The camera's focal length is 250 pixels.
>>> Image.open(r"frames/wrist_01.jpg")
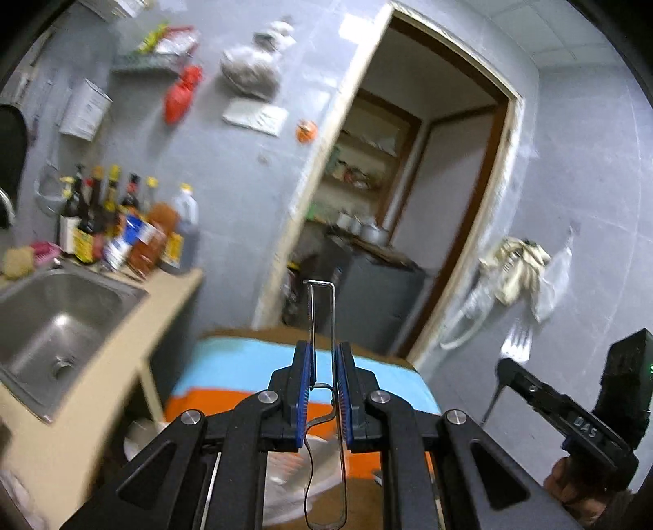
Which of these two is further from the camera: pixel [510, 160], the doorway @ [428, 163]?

The doorway @ [428, 163]

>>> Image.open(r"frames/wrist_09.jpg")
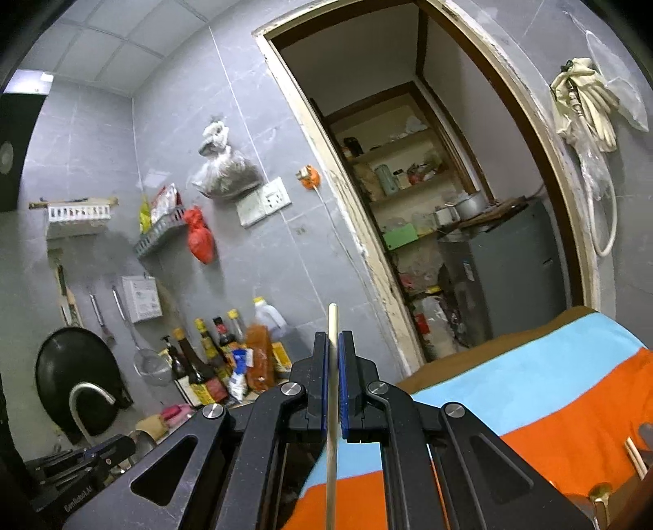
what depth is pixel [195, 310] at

33.1 inches

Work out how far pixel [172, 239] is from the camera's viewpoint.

31.5 inches

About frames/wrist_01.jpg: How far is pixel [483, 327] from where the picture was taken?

34.7 inches

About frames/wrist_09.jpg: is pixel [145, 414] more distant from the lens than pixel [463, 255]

No

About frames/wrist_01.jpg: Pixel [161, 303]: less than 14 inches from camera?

No

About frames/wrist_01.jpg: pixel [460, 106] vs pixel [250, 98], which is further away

Pixel [460, 106]

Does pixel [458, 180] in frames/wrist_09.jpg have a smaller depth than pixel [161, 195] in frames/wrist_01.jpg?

No

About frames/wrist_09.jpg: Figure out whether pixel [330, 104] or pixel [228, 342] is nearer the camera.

Pixel [228, 342]

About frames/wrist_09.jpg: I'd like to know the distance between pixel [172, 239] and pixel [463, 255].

47.7 inches

